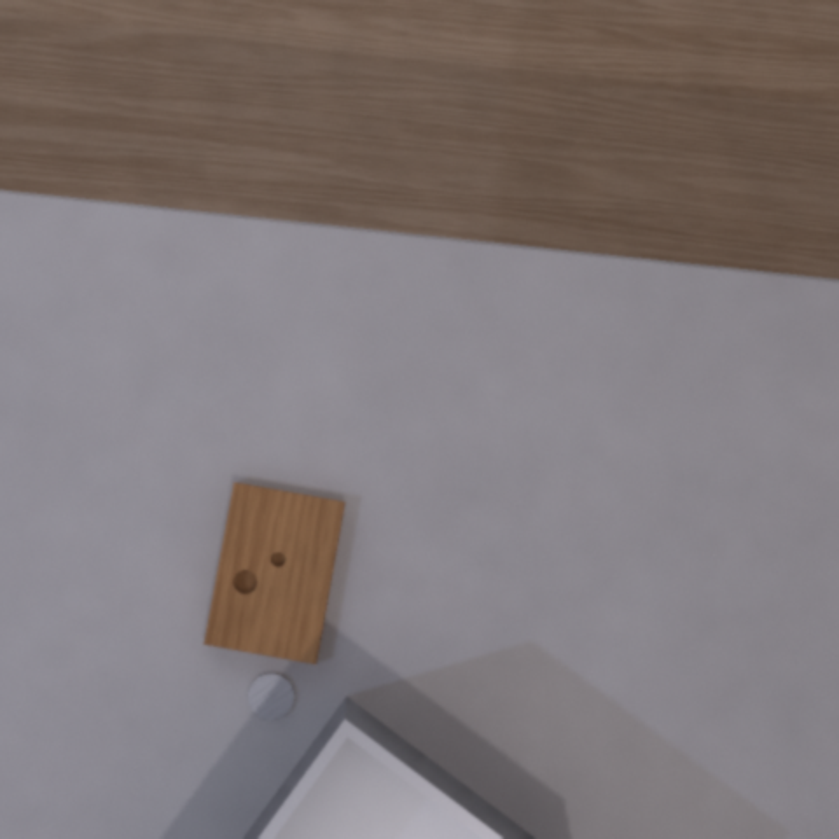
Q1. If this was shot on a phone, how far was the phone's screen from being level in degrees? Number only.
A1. 6

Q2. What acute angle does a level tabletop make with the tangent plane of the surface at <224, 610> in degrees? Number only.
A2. 0

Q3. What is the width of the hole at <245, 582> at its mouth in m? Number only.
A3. 0.01

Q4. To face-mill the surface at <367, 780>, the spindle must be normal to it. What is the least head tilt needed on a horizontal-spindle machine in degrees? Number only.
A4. 90

